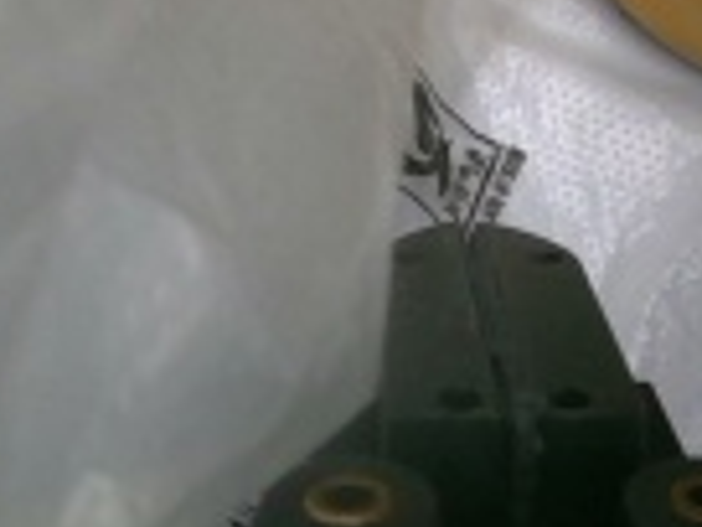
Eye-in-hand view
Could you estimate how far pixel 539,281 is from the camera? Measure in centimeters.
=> Depth: 9.6 cm.
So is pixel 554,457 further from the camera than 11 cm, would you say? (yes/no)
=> No.
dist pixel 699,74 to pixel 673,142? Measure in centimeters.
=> About 0.9 cm, straight-line.
